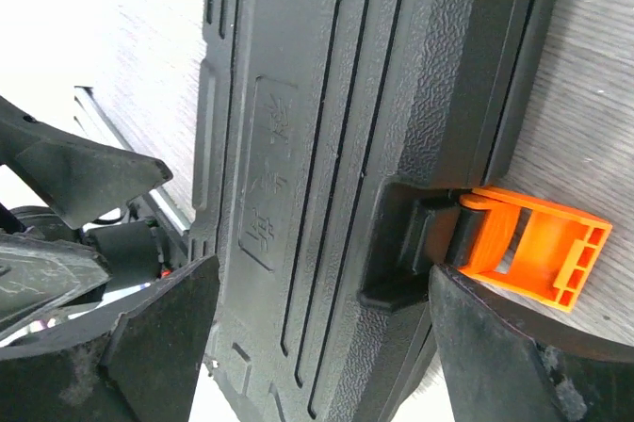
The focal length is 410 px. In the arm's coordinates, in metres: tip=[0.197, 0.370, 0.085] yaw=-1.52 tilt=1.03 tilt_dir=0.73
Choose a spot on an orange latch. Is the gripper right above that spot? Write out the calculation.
Orange latch: pixel (564, 235)
Where the gripper would land: (330, 266)
Gap right in the picture ≈ 0.063 m
Gap up in the picture ≈ 0.014 m
Picture right, in the arm's axes = (cos(yaw), sin(yaw)) = (cos(-1.52), sin(-1.52)) = (0.051, -0.999)
Picture up, in the arm's axes = (-sin(yaw), cos(yaw)) = (0.999, 0.051)
Move = gap right × picture right + gap up × picture up = 0.063 × (0.051, -0.999) + 0.014 × (0.999, 0.051) = (0.017, -0.062) m
Target = tip + move = (0.197, 0.370) + (0.017, -0.062) = (0.214, 0.308) m
Distance to move = √(0.017² + (-0.062)²) = 0.064 m
Lined up (within 0.02 m)? 0.064 ≥ 0.02, so no
